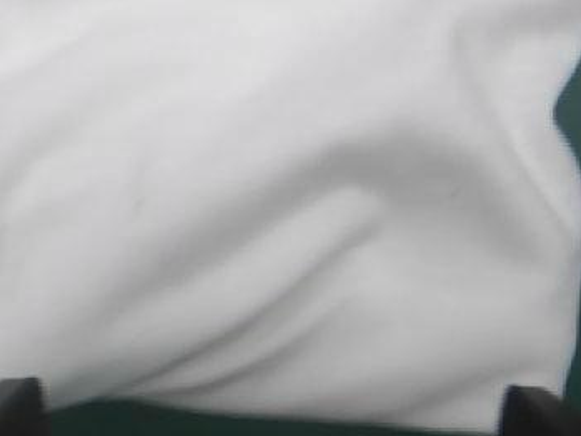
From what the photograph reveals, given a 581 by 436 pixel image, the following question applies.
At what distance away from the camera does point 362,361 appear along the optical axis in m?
0.190

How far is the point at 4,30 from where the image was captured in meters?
0.195

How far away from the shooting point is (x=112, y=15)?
0.637 ft

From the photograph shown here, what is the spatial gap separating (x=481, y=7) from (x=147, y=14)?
0.077m

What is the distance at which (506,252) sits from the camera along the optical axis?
19.4 centimetres

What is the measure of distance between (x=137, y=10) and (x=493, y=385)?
0.122 metres

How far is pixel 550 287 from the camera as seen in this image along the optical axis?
0.650ft

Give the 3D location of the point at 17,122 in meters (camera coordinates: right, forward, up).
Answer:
(-0.063, 0.189, 0.022)

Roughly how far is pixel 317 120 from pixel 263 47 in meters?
0.023

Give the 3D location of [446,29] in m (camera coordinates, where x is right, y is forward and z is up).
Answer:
(0.035, 0.186, 0.042)

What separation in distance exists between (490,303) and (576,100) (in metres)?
0.056

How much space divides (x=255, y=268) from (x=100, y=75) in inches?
2.29

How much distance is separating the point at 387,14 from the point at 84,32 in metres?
0.071

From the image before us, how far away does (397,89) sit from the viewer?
18.3 centimetres

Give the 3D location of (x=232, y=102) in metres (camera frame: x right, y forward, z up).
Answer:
(-0.013, 0.186, 0.026)

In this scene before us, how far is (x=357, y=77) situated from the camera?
18.5 centimetres

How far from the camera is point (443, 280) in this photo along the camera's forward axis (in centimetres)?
19.3

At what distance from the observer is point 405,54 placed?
0.185 m
